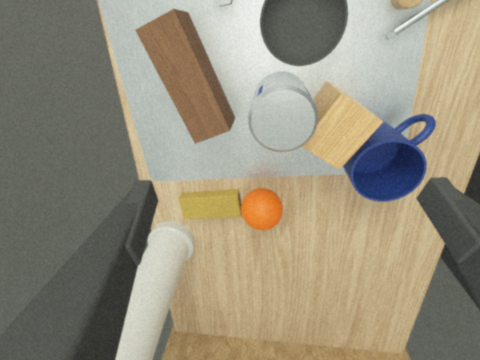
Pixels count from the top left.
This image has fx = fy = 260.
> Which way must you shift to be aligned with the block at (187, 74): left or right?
Left.
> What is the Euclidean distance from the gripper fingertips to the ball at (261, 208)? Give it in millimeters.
292 millimeters.
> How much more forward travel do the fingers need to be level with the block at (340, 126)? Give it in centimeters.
17.1 centimeters.
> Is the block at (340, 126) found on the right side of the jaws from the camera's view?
Yes.
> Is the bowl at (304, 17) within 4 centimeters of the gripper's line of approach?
No.
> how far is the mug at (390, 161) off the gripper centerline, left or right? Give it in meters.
Right 0.207 meters.
